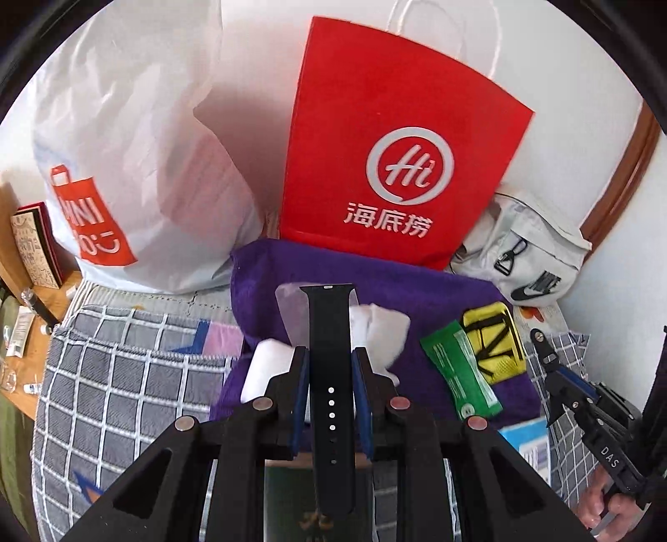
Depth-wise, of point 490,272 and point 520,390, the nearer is point 520,390.
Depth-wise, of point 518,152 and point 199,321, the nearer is point 199,321.
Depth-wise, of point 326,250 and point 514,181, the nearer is point 326,250.
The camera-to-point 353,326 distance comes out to 18 cm.
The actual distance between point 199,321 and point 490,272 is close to 38 cm.
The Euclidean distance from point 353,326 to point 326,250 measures 13 cm.
